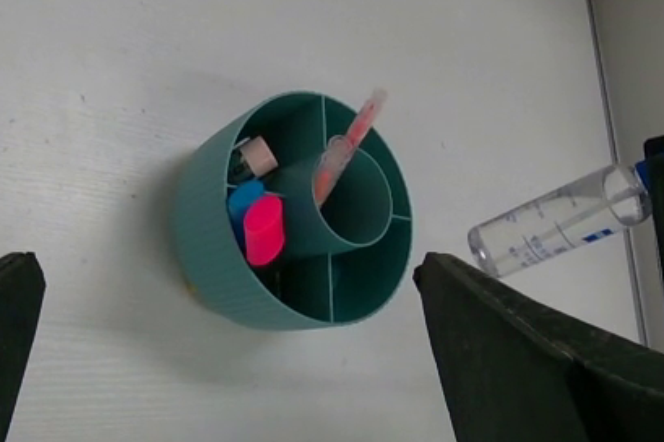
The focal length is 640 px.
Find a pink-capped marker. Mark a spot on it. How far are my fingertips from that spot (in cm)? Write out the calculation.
Where the fingertips would meet: at (229, 265), depth: about 14.9 cm
Pink-capped marker: at (262, 223), depth: about 33.7 cm
Ahead = object depth - fingertip depth = 33.7 - 14.9 = 18.8 cm
Right of the fingertips: about 1.0 cm
Down from the fingertips: about -0.2 cm
Straight-line distance = sqrt(ahead^2 + right^2 + down^2) = sqrt(18.8^2 + 1.0^2 + (-0.2)^2) = 18.8 cm
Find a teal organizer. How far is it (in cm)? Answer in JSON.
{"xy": [327, 291], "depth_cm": 38.0}
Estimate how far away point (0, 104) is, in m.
0.393
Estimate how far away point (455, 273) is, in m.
0.127
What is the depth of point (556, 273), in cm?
67.3
